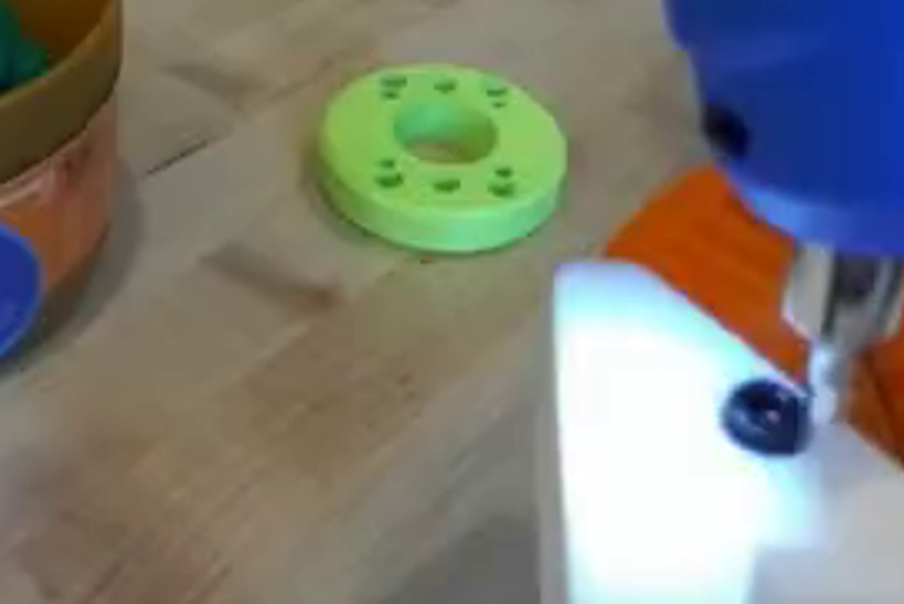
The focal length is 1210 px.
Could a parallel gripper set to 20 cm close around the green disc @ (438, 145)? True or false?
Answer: True.
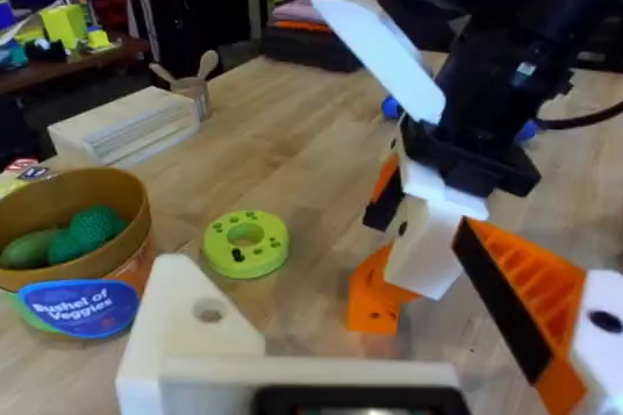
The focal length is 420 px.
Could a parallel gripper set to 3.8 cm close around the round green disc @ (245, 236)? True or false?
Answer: False.
